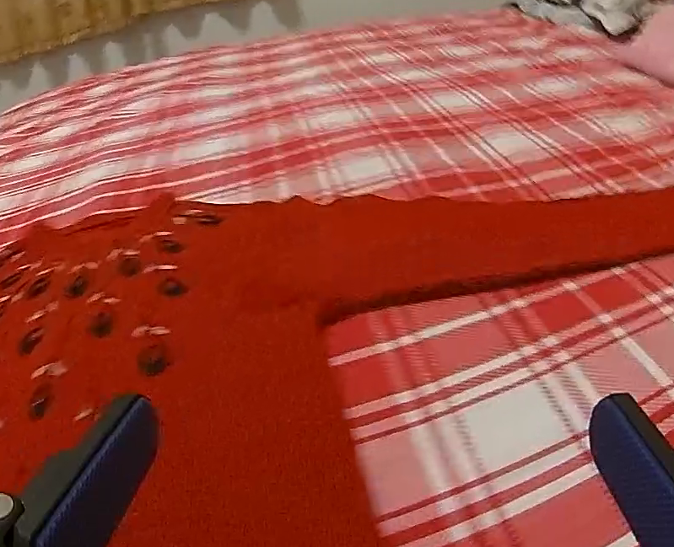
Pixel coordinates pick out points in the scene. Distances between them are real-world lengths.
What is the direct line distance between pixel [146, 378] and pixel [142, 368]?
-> 12 millimetres
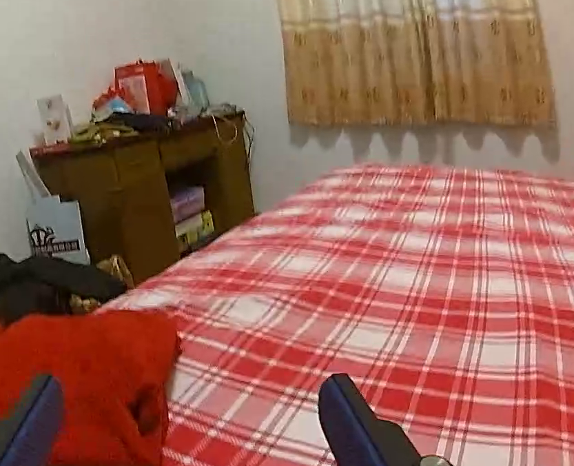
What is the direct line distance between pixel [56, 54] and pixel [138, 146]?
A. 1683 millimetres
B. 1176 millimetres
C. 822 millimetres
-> C
